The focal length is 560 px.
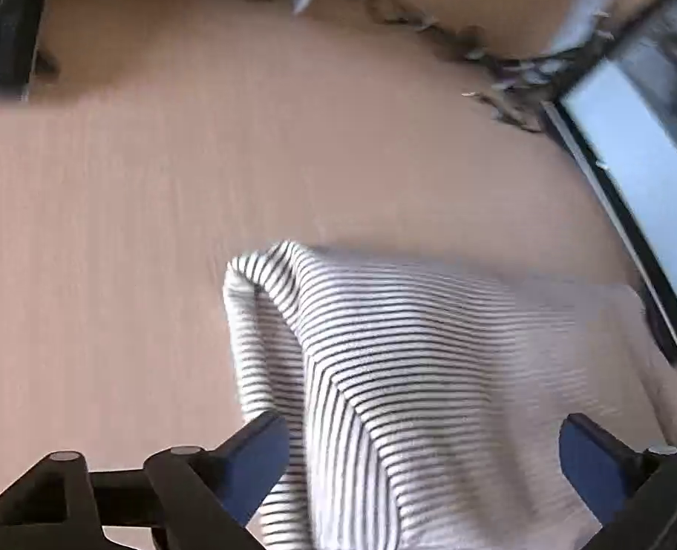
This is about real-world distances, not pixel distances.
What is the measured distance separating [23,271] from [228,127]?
0.502ft

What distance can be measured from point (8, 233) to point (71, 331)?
5.2 centimetres

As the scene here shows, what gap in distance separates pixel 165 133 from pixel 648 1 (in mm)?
531

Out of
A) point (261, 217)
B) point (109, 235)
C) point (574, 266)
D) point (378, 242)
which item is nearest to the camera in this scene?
point (109, 235)

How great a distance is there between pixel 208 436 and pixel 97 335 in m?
0.058

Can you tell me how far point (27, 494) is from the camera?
0.079 metres

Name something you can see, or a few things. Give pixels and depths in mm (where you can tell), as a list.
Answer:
- wooden worktop [12, 259]: 200 mm
- striped sweater [420, 392]

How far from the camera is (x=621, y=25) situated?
1.741 ft

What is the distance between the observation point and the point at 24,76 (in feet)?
0.735

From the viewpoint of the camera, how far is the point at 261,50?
14.85 inches

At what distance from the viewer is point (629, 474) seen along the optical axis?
93mm

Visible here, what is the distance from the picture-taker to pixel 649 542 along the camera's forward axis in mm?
62

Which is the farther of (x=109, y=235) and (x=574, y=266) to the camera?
(x=574, y=266)

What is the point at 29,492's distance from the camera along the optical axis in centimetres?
7.9

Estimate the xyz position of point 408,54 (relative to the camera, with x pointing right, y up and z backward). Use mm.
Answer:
(62, 211, -506)

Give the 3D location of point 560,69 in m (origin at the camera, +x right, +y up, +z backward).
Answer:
(0.259, 0.249, -0.603)

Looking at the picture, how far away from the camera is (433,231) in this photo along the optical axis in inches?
14.27

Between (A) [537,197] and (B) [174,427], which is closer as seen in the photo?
(B) [174,427]
